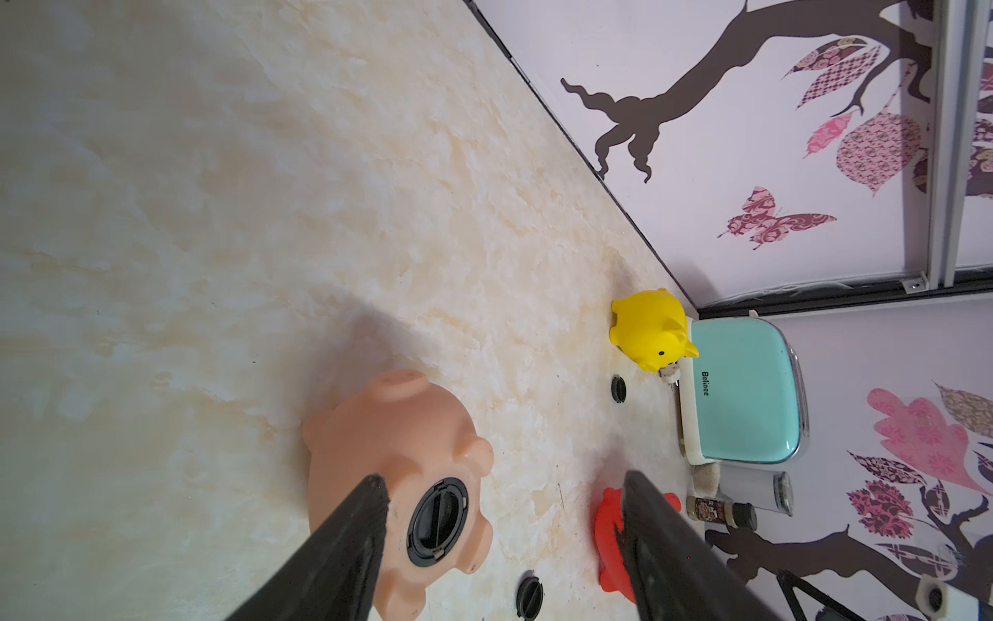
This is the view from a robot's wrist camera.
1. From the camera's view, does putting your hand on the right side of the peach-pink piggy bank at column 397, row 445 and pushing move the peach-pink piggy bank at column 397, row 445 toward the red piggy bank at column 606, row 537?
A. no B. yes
A. no
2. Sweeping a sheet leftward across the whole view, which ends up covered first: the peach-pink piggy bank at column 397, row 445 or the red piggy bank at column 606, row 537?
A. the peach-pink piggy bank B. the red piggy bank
B. the red piggy bank
